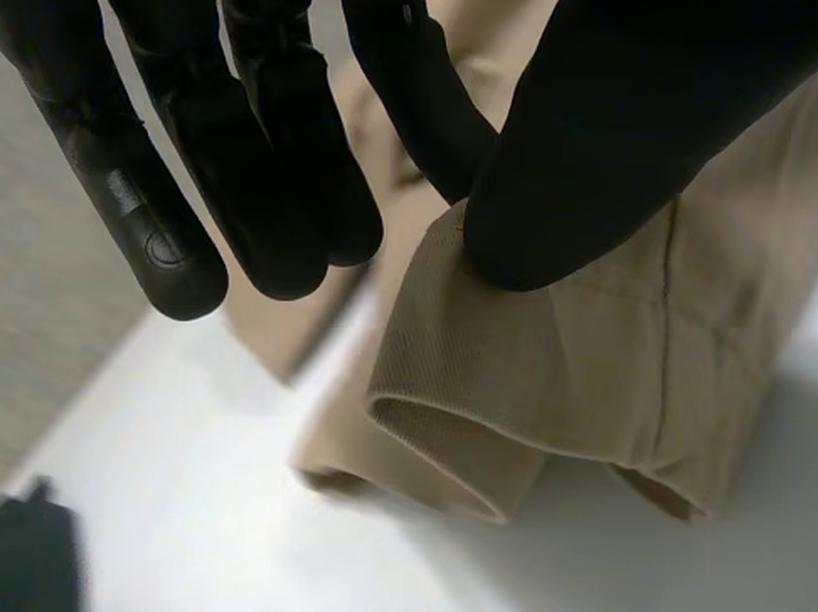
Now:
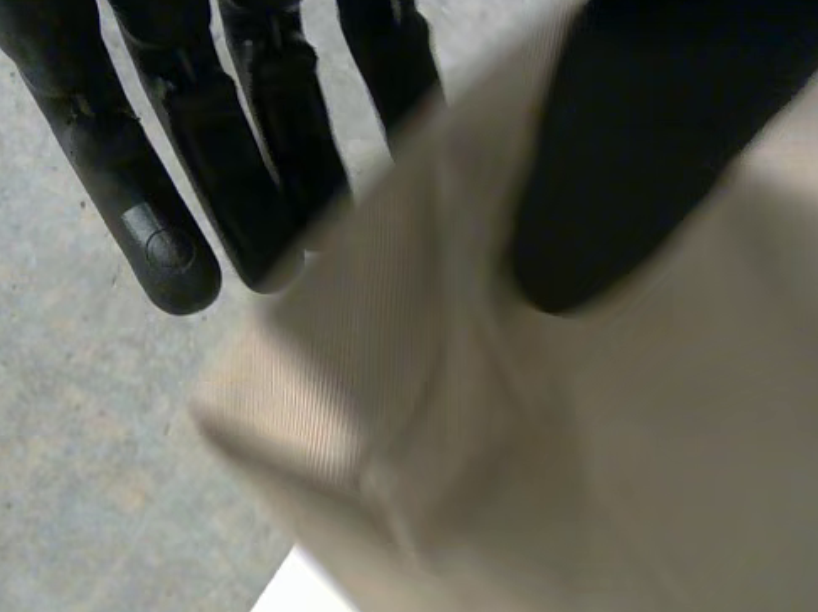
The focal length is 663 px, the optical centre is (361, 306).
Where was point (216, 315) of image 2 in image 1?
hidden
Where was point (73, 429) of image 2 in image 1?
out of view
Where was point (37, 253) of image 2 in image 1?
out of view
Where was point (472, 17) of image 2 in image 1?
out of view
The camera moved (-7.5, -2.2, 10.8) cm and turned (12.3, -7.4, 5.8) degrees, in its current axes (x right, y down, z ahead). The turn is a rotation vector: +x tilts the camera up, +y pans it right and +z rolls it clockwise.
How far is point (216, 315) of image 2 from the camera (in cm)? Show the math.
Match in image 1: hidden, so can't triangulate
Depth ≈ 57.3 cm
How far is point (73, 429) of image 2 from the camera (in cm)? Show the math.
Match in image 1: out of view, so can't triangulate
Depth ≈ 54.3 cm
